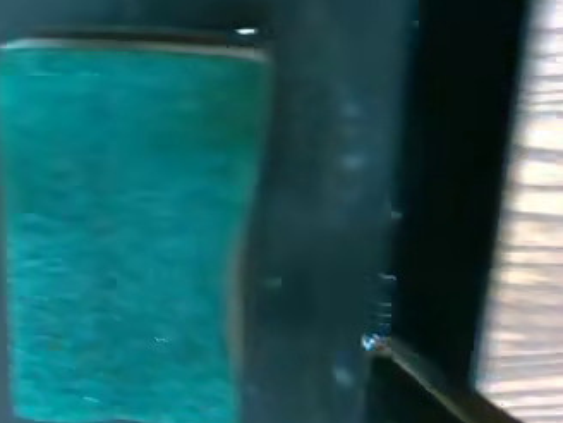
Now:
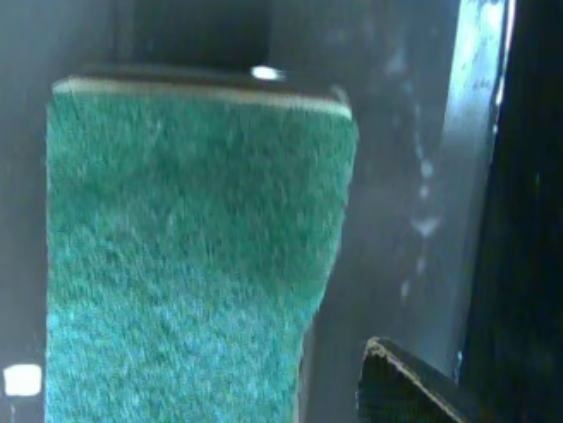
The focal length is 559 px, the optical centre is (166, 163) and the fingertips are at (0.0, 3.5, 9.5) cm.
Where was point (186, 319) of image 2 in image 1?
[129, 249]
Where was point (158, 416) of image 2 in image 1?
[110, 336]
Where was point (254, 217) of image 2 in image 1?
[181, 153]
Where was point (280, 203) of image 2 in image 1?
[203, 141]
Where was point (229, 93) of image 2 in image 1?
[154, 45]
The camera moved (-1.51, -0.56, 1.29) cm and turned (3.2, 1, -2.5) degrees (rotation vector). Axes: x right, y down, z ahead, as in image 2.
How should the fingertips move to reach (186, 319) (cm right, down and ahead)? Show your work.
Match in image 1: (129, 249)
Lens distortion: small
Without the rotation = (129, 249) rotated by (-3.2, -1, 2.5) degrees = (114, 279)
Shift in x = 114 - 186 = -72 px
Pixels from centre = 114 - 166 = -52 px
Depth = (focal length · move right - pixels from centre · move ahead) / shift = (559 · (-1.51) - (-52) · 1.29) / (-72) = (-844.09 - (-67.08)) / (-72) = -777.01 / (-72) = 10.8 cm
Right of the camera = (x - centre x) · depth / focal length = (186 - 166) · 10.8 / 559 = 0.4 cm
Down from the camera = (y - centre y) · depth / focal length = (319 - 163) · 10.8 / 559 = 3.0 cm
From the fingertips = (right, down, depth) - fingertips = (0.4, 3.0, 10.8) - (0.0, 3.5, 9.5) = (0.4, -0.5, 1.3) cm
Would closing now pinch that exact spot? maybe
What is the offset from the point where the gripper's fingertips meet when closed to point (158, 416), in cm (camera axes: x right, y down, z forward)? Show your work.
Match in image 1: (110, 336)
Lens distortion: small
Without the rotation = (110, 336) rotated by (-3.2, -1, 2.5) degrees = (91, 368)
Shift in x = 91 - 158 = -67 px
Pixels from centre = 91 - 166 = -75 px
Depth = (focal length · move right - pixels from centre · move ahead) / shift = (559 · (-1.51) - (-75) · 1.29) / (-67) = (-844.09 - (-96.75)) / (-67) = -747.34 / (-67) = 11.2 cm
Right of the camera = (x - centre x) · depth / focal length = (158 - 166) · 11.2 / 559 = -0.2 cm
Down from the camera = (y - centre y) · depth / focal length = (416 - 163) · 11.2 / 559 = 5.1 cm
From the fingertips = (right, down, depth) - fingertips = (-0.2, 5.1, 11.2) - (0.0, 3.5, 9.5) = (-0.2, 1.6, 1.7) cm
Would closing now pinch that exact spot? no
